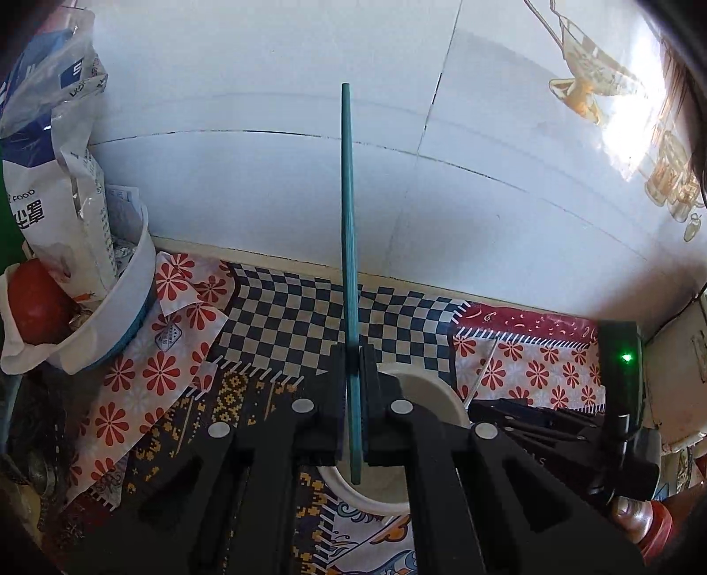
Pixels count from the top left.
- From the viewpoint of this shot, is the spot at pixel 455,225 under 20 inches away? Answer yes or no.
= yes
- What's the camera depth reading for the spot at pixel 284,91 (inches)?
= 5.4
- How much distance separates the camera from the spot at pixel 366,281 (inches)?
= 9.9
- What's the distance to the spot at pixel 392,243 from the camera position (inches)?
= 9.0
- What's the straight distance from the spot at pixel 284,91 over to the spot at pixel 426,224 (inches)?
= 5.8
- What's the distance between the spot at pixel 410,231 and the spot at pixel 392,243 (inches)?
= 0.8
